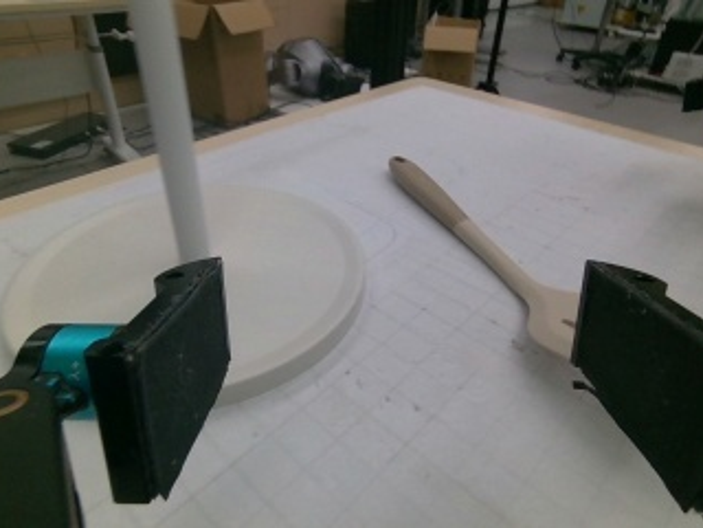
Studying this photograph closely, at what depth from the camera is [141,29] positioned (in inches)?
8.34

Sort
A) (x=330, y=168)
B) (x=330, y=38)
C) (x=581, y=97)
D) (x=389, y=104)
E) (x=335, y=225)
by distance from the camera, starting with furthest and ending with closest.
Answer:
(x=330, y=38) > (x=581, y=97) > (x=389, y=104) > (x=330, y=168) > (x=335, y=225)

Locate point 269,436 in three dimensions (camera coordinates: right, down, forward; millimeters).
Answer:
(-37, 77, 213)

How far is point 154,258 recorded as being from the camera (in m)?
0.30

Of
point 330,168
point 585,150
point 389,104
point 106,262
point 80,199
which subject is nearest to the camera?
point 106,262

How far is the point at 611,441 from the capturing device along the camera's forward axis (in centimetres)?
21.5

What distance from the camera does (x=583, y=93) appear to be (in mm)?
2963

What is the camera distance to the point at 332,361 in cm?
25.0

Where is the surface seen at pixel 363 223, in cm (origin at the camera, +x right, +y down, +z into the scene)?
(0.9, -3.1, 36.3)

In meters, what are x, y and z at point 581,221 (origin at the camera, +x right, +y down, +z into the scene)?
(0.181, -0.034, 0.375)

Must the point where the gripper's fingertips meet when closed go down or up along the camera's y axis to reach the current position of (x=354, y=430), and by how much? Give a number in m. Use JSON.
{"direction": "down", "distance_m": 0.068}

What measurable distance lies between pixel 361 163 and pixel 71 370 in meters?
0.39

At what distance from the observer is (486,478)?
199mm

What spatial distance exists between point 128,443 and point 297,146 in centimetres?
43.7

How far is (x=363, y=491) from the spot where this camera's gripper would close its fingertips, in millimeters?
117

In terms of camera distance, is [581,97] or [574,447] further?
[581,97]

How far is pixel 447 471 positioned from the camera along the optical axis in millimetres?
201

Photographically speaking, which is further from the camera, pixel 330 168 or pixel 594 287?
pixel 330 168

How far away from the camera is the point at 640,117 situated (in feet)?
8.60

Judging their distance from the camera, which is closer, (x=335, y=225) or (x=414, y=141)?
(x=335, y=225)

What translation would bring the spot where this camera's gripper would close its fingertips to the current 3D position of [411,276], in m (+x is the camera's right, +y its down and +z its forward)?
(0.029, 0.000, 0.197)

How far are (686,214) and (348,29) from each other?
311.7 cm

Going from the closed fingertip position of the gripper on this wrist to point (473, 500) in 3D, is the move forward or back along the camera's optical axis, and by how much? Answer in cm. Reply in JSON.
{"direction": "forward", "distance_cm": 7.8}

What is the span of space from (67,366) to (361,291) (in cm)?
21.6

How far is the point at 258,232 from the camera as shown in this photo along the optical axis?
329mm

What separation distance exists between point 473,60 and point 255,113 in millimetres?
1241

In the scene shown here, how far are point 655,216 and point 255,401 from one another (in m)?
0.35
